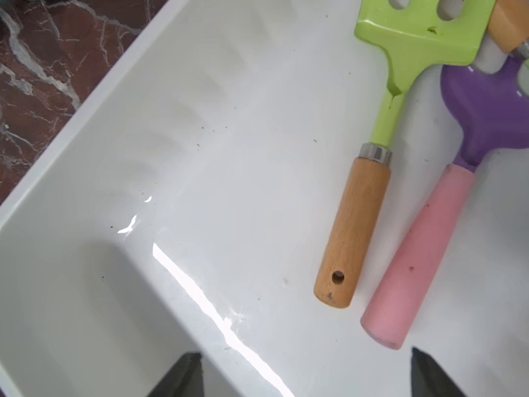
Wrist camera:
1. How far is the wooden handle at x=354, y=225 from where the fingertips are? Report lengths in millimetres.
96 mm, roughly.
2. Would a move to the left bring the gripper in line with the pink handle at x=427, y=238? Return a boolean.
False
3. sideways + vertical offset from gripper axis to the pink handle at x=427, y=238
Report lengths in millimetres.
Go 67 mm right and 21 mm down.
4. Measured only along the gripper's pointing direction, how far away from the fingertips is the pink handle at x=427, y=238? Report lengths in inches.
3.4 in.
